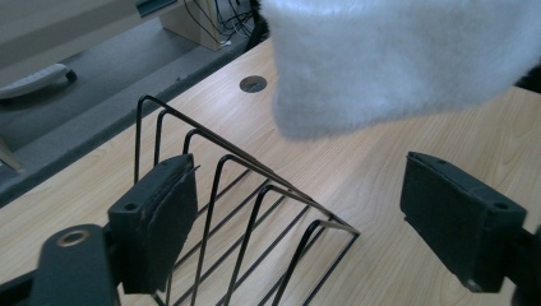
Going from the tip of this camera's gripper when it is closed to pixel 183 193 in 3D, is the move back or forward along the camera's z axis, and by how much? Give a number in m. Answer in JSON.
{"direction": "back", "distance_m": 0.027}

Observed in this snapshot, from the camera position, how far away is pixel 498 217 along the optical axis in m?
0.062

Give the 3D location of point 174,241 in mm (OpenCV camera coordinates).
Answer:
(-29, 26, 82)

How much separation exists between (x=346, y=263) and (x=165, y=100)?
4.340 feet

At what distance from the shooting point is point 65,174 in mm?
387

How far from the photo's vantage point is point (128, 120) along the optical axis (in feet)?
4.322

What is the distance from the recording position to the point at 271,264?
0.291m

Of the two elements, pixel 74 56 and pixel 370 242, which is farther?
pixel 74 56

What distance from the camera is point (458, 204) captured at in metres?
0.072

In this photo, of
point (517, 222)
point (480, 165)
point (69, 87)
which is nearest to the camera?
point (517, 222)

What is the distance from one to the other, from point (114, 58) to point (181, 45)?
413 millimetres

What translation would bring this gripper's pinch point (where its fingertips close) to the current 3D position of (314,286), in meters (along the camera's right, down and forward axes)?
(0.034, 0.126, 0.163)

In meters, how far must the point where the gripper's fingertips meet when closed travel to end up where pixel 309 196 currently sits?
0.231

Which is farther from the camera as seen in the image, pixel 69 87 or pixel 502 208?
pixel 69 87

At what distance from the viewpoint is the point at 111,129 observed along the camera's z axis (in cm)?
128.6

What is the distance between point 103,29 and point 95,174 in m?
1.077

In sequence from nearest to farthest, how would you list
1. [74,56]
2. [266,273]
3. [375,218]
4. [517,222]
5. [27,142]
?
[517,222], [266,273], [375,218], [27,142], [74,56]

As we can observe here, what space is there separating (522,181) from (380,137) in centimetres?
17.1

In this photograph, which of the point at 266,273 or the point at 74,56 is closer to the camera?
the point at 266,273

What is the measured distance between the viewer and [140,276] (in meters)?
0.069

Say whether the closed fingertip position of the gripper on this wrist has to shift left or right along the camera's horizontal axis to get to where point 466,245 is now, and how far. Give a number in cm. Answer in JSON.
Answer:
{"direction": "right", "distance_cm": 4.0}

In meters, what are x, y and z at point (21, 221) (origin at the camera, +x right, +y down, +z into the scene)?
(-0.313, 0.085, 0.344)

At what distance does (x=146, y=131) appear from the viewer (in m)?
0.433

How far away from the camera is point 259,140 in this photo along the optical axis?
404 millimetres

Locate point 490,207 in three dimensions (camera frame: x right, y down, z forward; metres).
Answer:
(0.050, 0.012, 0.062)

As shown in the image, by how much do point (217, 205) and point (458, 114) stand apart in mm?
377

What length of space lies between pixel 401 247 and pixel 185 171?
280 millimetres
